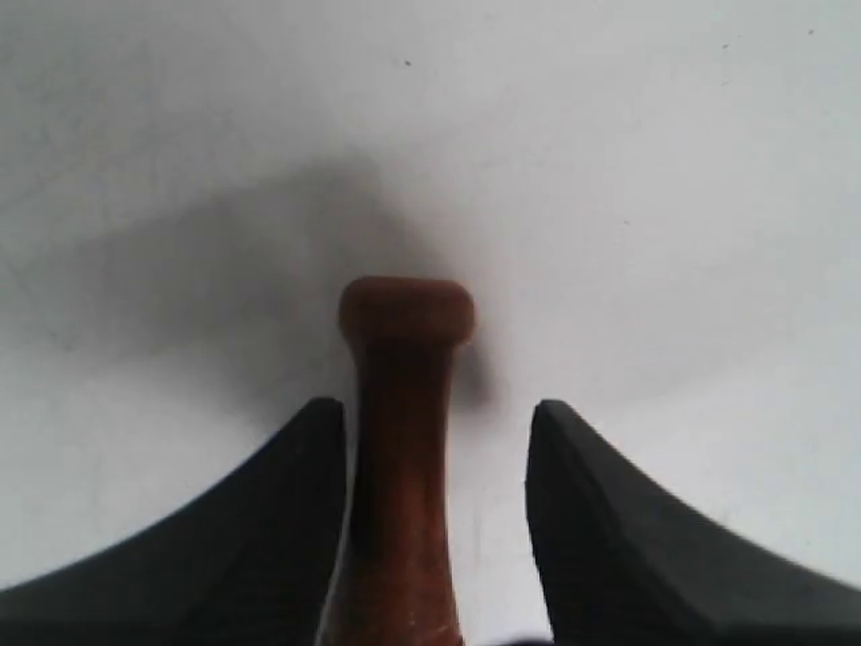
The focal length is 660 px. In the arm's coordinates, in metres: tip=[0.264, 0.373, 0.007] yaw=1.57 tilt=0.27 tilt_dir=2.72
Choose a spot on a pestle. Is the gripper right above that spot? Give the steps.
Pestle: pixel (401, 405)
Where the gripper would land: (438, 482)
Gap right in the image ≈ -0.008 m
Gap up in the image ≈ 0.016 m
Image right, in the arm's axes = (cos(yaw), sin(yaw)) = (cos(1.57), sin(1.57)) = (0.001, 1.000)
Image up, in the arm's axes = (-sin(yaw), cos(yaw)) = (-1.000, 0.001)
Move = gap right * image right + gap up * image up = -0.008 * (0.001, 1.000) + 0.016 * (-1.000, 0.001) = (-0.016, -0.008) m
Goal = tip + move = (0.264, 0.373) + (-0.016, -0.008) = (0.248, 0.365) m
Distance to move = sqrt((-0.016)^2 + (-0.008)^2) = 0.018 m
Lined up (within 0.02 m)? 0.018 < 0.02, so yes
